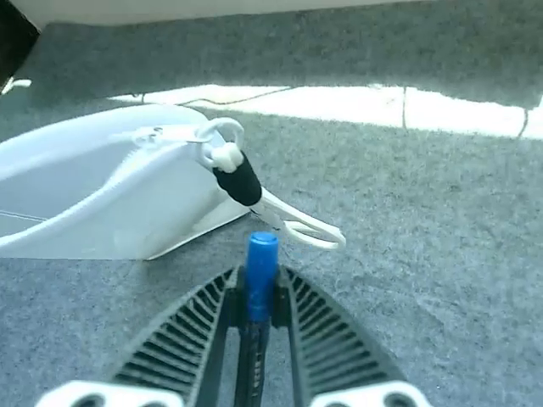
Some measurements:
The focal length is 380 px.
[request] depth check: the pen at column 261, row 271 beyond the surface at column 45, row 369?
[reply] no
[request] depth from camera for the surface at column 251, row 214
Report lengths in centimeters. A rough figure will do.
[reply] 35
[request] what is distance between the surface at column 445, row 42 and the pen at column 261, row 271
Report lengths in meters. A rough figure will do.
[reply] 0.34
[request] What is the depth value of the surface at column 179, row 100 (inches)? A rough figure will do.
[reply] 18
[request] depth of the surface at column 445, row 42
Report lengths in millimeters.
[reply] 364
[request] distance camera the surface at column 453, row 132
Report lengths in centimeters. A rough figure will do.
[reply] 32
